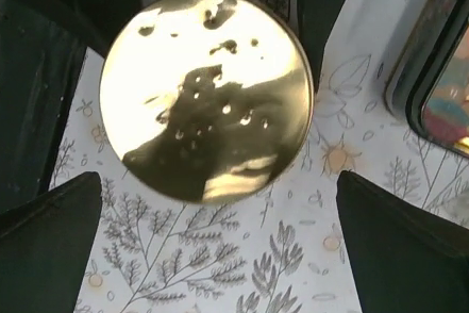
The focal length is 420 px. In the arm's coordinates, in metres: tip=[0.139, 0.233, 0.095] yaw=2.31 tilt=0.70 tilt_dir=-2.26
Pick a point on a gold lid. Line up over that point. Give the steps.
Gold lid: pixel (206, 91)
Going straight down, the gripper lands at: (222, 172)
Offset right in the picture ≈ -0.006 m
Offset up in the picture ≈ 0.031 m
Picture right, in the arm's axes = (cos(yaw), sin(yaw)) = (cos(2.31), sin(2.31)) = (-0.674, 0.739)
Picture up, in the arm's axes = (-sin(yaw), cos(yaw)) = (-0.739, -0.674)
Move = offset right * picture right + offset up * picture up = -0.006 * (-0.674, 0.739) + 0.031 * (-0.739, -0.674) = (-0.019, -0.025) m
Goal = tip + move = (0.139, 0.233) + (-0.019, -0.025) = (0.120, 0.208) m
Distance to move = sqrt((-0.019)^2 + (-0.025)^2) = 0.031 m
Lined up before moving (within 0.02 m)? 0.031 >= 0.02, so no
